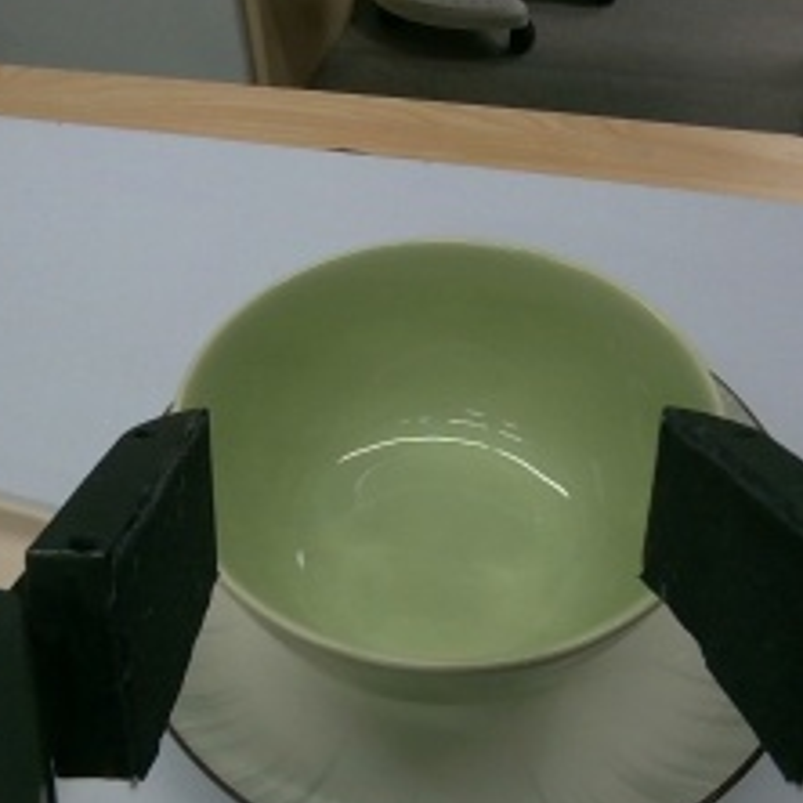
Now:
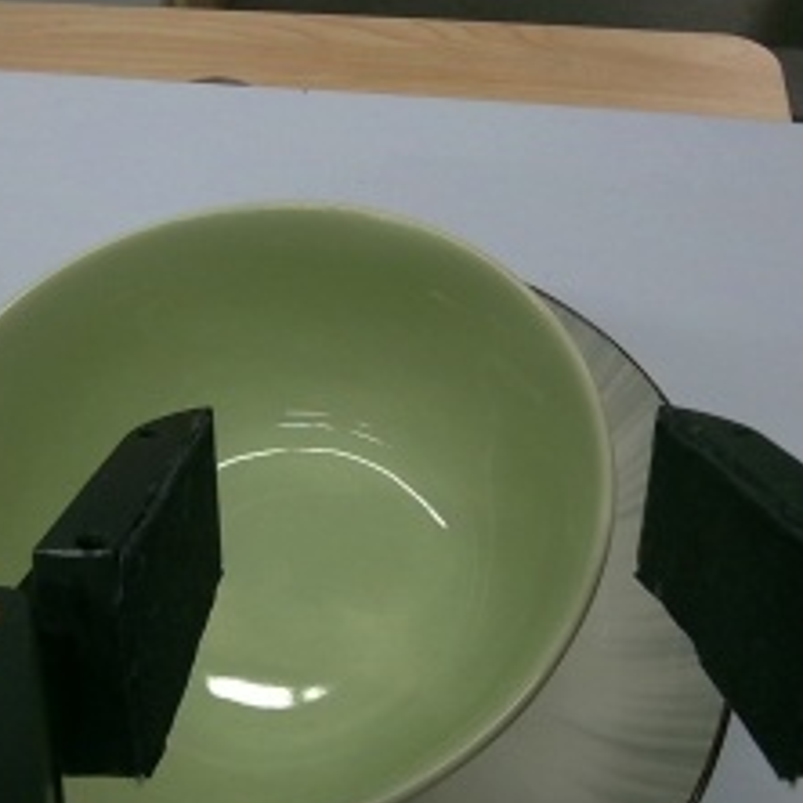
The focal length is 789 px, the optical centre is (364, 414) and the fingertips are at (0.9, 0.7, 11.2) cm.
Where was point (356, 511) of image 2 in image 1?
[500, 494]
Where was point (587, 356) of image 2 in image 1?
[707, 372]
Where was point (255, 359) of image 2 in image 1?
[425, 366]
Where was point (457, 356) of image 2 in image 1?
[596, 364]
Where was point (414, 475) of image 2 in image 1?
[546, 466]
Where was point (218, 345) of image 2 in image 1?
[398, 353]
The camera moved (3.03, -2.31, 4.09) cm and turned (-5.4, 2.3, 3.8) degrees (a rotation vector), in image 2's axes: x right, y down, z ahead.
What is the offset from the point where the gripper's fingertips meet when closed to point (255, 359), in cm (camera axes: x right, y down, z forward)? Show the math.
Same point in image 1: (425, 366)
Lens distortion: small
With the camera's turn undone = (425, 366) rotated by (5.4, -2.3, -3.8) degrees = (388, 288)
Parallax in x = 388 - 255 = 133 px
Pixels from centre = 388 - 364 = 24 px
Depth = (focal length · move right - pixels from centre · move ahead) / parallax = (789 · 3.03 - 24 · 4.09) / 133 = (2390.67 - 98.16) / 133 = 2292.51 / 133 = 17.2 cm
Right of the camera = (x - centre x) · depth / focal length = (255 - 364) · 17.2 / 789 = -2.4 cm
Down from the camera = (y - centre y) · depth / focal length = (359 - 414) · 17.2 / 789 = -1.2 cm
From the fingertips = (right, down, depth) - fingertips = (-2.4, -1.2, 17.2) - (0.9, 0.7, 11.2) = (-3.3, -1.9, 6.0) cm
Between the fingers? no
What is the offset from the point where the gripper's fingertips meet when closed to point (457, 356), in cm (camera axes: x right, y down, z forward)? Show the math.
Same point in image 1: (596, 364)
Lens distortion: small
With the camera's turn undone = (596, 364) rotated by (5.4, -2.3, -3.8) degrees = (558, 275)
Parallax in x = 558 - 457 = 101 px
Pixels from centre = 558 - 364 = 194 px
Depth = (focal length · move right - pixels from centre · move ahead) / parallax = (789 · 3.03 - 194 · 4.09) / 101 = (2390.67 - 793.46) / 101 = 1597.21 / 101 = 15.8 cm
Right of the camera = (x - centre x) · depth / focal length = (457 - 364) · 15.8 / 789 = 1.9 cm
Down from the camera = (y - centre y) · depth / focal length = (356 - 414) · 15.8 / 789 = -1.2 cm
From the fingertips = (right, down, depth) - fingertips = (1.9, -1.2, 15.8) - (0.9, 0.7, 11.2) = (1.0, -1.9, 4.6) cm
Between the fingers? no
